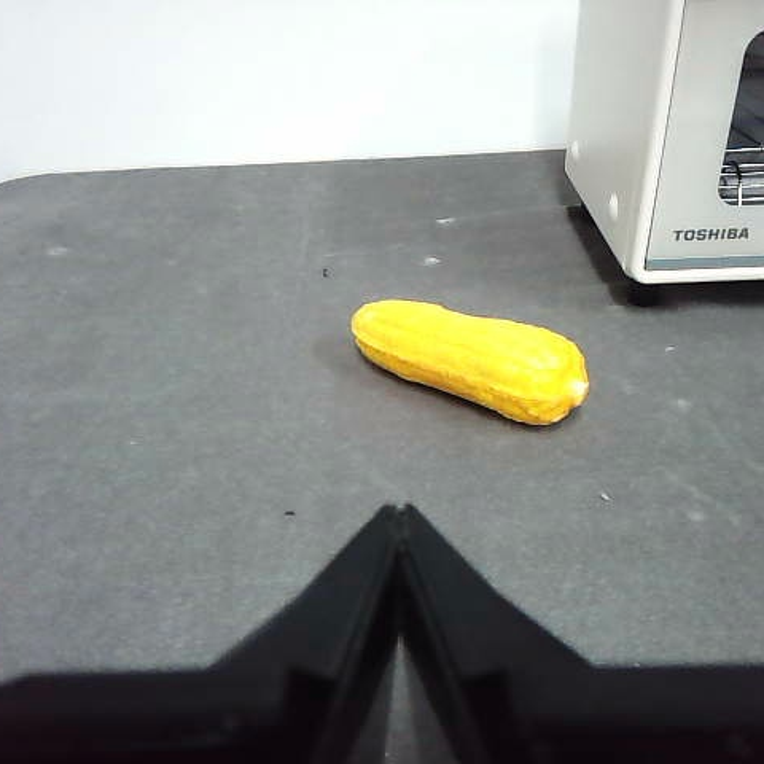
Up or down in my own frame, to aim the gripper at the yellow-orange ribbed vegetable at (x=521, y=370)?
down
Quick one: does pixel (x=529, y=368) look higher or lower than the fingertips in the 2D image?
higher
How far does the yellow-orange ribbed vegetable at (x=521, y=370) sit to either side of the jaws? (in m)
0.055 m right
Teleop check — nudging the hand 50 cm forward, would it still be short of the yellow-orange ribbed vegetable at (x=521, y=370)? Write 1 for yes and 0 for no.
0
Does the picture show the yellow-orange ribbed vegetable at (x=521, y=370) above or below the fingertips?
above
